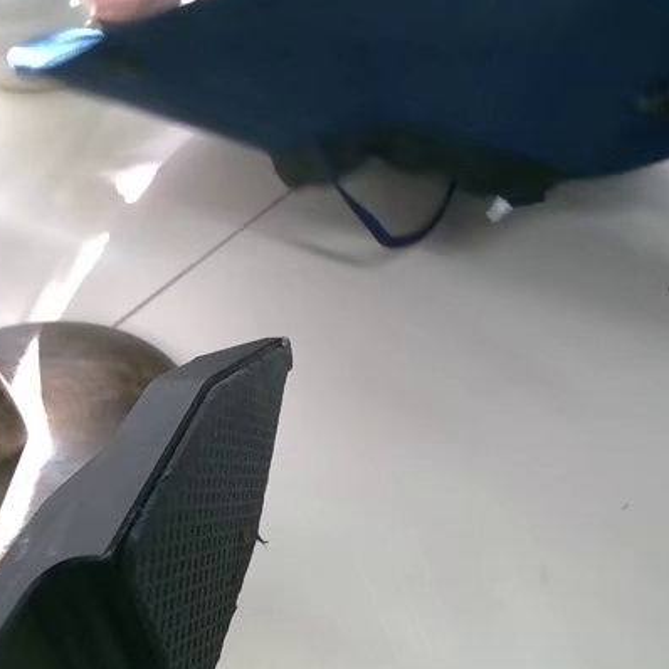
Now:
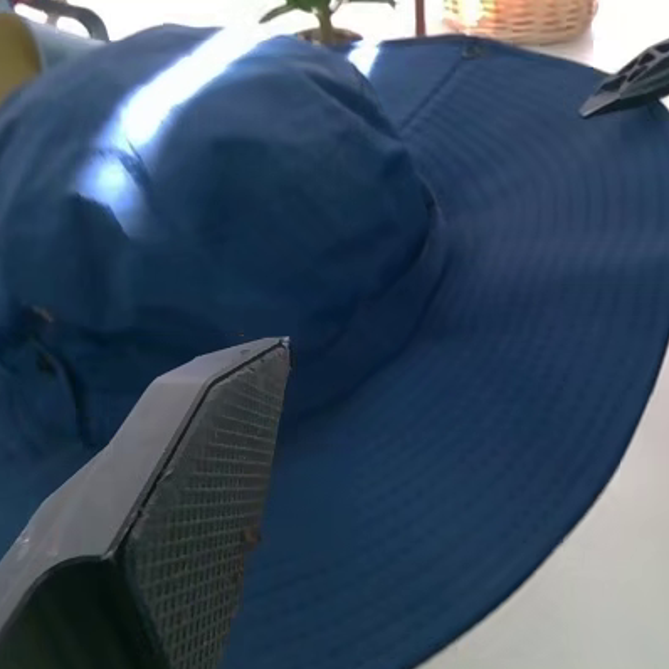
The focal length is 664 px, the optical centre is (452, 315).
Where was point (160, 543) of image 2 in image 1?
on the gripper
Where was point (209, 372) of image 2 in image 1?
on the gripper
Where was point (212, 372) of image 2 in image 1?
on the gripper
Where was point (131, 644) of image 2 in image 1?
on the gripper
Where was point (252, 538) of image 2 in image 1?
on the gripper
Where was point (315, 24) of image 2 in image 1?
out of view
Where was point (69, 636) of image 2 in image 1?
on the gripper
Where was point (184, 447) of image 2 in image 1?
on the gripper
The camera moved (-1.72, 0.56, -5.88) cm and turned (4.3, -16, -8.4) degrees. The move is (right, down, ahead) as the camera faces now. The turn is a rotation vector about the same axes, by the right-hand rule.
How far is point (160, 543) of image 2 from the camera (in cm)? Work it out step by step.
Same point in image 1: it moves with the camera, so can't triangulate
Depth by eye ≈ 6.3 cm
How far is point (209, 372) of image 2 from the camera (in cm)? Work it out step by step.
Same point in image 1: it moves with the camera, so can't triangulate
Depth by eye ≈ 8.2 cm
